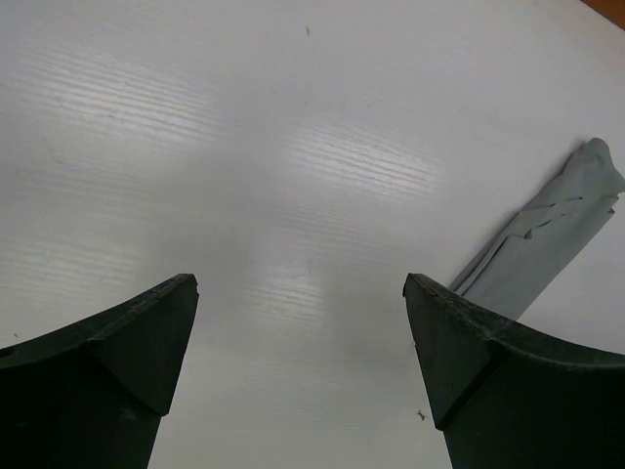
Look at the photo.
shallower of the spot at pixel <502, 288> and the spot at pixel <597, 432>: The spot at pixel <597, 432>
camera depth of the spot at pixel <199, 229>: 25.0 cm
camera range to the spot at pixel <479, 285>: 32.6 cm
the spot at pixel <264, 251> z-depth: 26.7 cm
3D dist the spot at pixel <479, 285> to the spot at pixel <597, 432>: 29.0 cm
